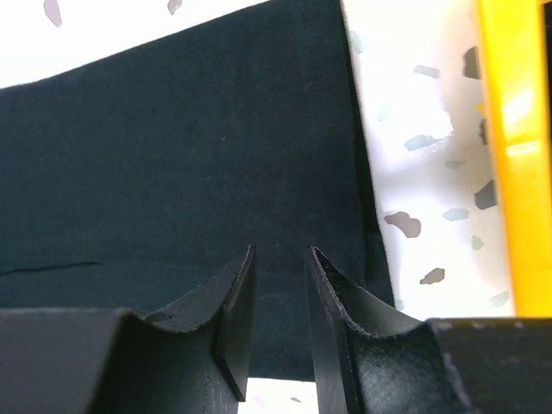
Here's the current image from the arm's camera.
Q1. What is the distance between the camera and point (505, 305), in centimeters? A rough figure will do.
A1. 18 cm from the camera.

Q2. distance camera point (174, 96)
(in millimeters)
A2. Roughly 176 mm from the viewpoint.

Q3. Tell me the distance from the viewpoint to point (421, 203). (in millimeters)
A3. Depth: 167 mm.

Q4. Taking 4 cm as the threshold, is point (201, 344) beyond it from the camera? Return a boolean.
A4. true

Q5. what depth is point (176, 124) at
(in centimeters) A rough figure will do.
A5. Somewhere near 18 cm.

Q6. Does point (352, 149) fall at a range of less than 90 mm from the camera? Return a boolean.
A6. false

